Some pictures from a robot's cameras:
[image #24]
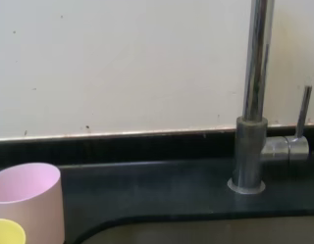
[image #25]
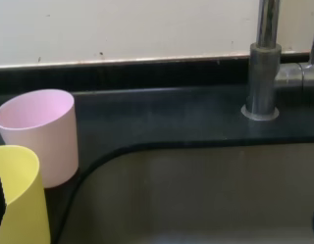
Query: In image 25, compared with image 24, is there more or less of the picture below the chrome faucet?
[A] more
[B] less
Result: A
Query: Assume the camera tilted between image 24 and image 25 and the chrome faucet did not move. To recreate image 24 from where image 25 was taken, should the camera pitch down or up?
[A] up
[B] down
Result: A
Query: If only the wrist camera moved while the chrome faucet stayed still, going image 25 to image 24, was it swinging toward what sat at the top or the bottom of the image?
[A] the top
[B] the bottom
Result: A
